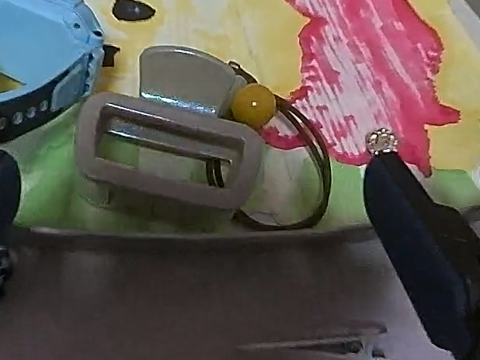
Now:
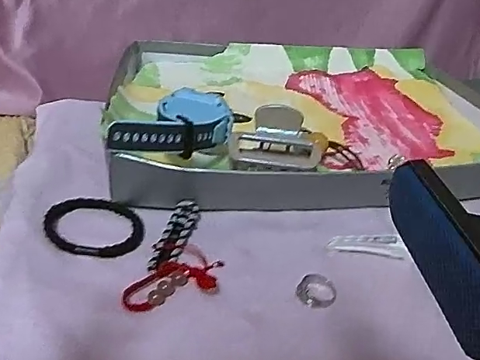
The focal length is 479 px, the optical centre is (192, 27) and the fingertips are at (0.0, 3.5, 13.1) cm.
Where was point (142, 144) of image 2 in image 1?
out of view
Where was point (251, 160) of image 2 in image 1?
[113, 175]
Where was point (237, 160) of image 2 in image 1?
[79, 173]
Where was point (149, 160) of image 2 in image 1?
out of view
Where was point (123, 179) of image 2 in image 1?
out of view
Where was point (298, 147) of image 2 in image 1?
[215, 136]
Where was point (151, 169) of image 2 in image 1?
out of view
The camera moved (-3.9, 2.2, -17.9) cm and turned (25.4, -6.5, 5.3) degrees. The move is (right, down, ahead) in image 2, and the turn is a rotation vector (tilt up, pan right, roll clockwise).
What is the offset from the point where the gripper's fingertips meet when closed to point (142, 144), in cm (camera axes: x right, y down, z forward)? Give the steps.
In image 1: out of view, so can't triangulate
Depth by eye ~ 27.4 cm
Right of the camera ~ -2.9 cm
Down from the camera ~ 6.9 cm
Offset = (right, down, depth) - fingertips = (-2.9, 6.9, 27.4) - (0.0, 3.5, 13.1) = (-2.9, 3.4, 14.3) cm
Between the fingers? no
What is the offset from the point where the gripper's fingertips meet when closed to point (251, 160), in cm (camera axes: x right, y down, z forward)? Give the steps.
In image 1: (113, 175)
Lens distortion: small
Corrected for the turn = (113, 175) rotated by (-25.4, 6.5, -5.3) degrees = (184, 469)
Parallax in y = 469 - 160 = 309 px
Pixels from centre = 469 - 27 = 442 px
Depth = (focal length * move down - pixels from centre * move ahead) / parallax = (479 * 2.2 - 442 * (-17.9)) / 309 = (1053.8 - (-7911.8)) / 309 = 8965.6 / 309 = 29.0 cm
Right of the camera ~ 3.7 cm
Down from the camera ~ 8.4 cm
Offset = (right, down, depth) - fingertips = (3.7, 8.4, 29.0) - (0.0, 3.5, 13.1) = (3.7, 4.9, 15.9) cm
Between the fingers? no
